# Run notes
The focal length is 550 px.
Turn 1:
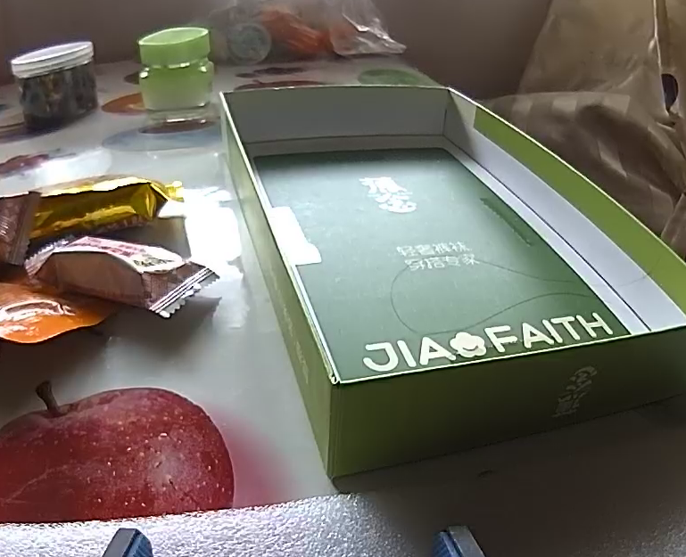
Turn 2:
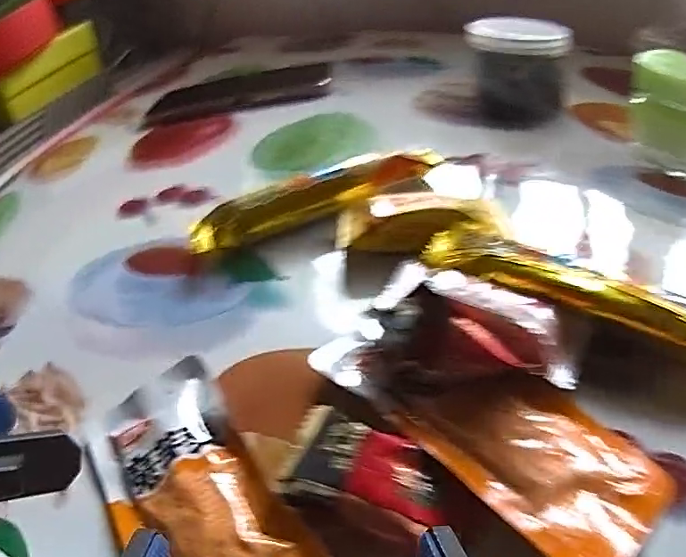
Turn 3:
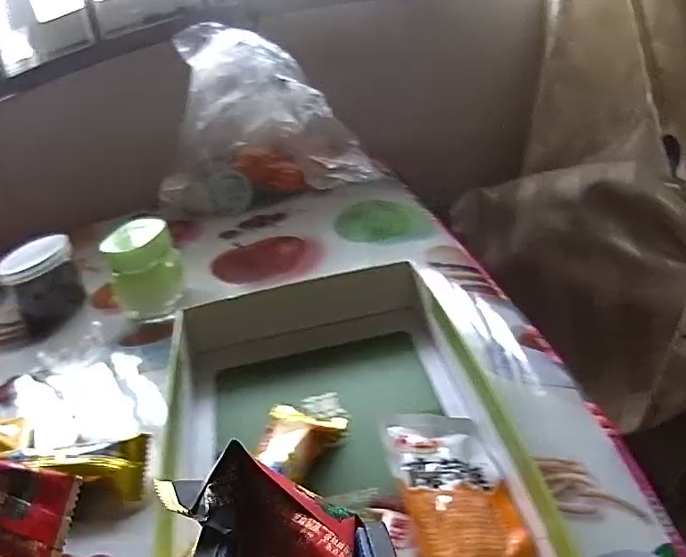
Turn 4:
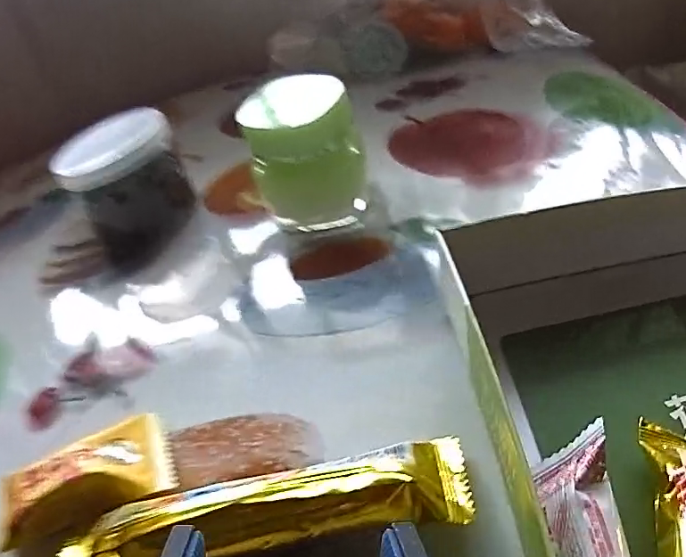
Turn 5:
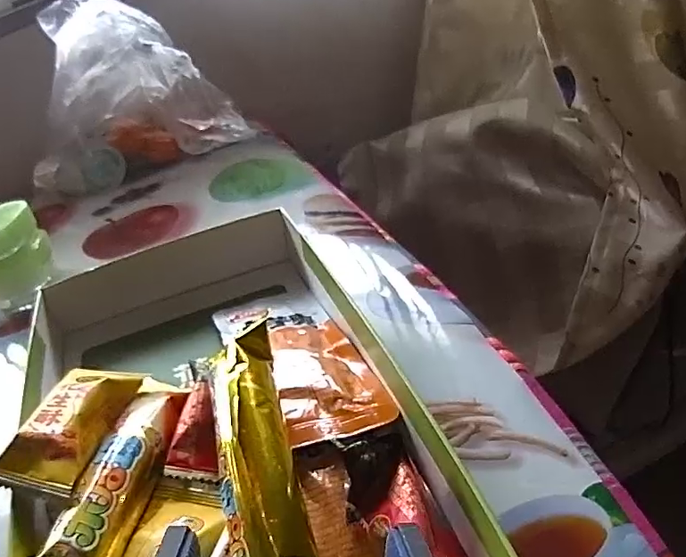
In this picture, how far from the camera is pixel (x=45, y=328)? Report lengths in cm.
26.1
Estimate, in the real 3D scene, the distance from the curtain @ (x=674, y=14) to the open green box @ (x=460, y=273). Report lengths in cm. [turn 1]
54.4
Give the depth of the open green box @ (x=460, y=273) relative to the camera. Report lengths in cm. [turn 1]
22.1
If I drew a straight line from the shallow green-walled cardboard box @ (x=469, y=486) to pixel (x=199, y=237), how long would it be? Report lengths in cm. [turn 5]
21.0
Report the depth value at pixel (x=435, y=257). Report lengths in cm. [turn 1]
23.0
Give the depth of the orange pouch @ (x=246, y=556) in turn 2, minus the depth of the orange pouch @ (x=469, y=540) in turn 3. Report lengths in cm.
-4.8
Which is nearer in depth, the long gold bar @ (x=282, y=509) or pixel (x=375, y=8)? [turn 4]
long gold bar @ (x=282, y=509)
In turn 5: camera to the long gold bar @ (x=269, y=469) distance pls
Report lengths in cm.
14.9
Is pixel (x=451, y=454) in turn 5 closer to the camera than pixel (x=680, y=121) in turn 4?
yes
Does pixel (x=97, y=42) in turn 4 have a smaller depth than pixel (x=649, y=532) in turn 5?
no
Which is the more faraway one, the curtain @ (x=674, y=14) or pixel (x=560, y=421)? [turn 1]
curtain @ (x=674, y=14)
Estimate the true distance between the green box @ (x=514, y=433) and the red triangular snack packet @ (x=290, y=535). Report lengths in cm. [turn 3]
12.7
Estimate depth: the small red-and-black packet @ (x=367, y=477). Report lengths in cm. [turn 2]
14.3
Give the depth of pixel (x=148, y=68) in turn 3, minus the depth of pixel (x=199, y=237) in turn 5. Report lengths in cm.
31.3
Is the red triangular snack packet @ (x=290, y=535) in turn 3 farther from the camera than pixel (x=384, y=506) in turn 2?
no
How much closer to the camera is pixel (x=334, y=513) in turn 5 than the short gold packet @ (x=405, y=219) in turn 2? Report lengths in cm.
8.3
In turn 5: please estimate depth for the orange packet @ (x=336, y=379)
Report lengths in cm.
19.5
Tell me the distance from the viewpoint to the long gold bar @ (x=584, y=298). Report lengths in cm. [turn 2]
18.3
